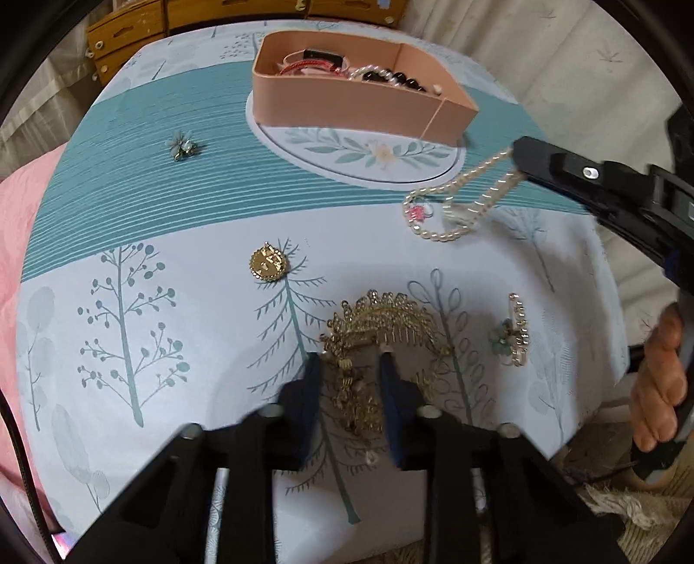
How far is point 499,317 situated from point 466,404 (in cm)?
6.4

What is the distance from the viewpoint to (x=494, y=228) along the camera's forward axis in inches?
7.31

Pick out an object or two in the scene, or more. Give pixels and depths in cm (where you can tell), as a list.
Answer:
- gold hair comb (382, 330): 14.0 cm
- small flower brooch (183, 145): 13.8 cm
- pearl strand (456, 204)
- tree-printed cloth (174, 243): 13.0 cm
- round gold pendant (269, 263): 13.4 cm
- pale green flower (514, 332): 14.8 cm

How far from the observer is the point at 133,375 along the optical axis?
0.105 meters

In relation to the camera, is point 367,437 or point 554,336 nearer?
point 367,437

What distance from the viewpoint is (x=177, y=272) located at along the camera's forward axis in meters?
0.126

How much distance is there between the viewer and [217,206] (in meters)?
0.142

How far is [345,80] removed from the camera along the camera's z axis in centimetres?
13.6

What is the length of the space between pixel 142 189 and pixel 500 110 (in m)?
0.447

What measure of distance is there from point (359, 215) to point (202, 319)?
0.109 meters

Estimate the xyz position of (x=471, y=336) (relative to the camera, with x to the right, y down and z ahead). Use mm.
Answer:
(79, 27, 153)

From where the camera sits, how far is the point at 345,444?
0.395 feet

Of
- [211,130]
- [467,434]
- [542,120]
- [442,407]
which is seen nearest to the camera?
[467,434]

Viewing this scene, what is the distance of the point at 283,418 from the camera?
7.6 cm

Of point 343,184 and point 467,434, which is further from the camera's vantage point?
point 343,184

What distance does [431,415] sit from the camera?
0.251 ft

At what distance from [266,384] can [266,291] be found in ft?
0.156

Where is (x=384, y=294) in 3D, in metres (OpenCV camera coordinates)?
(0.022, 0.000, 0.148)
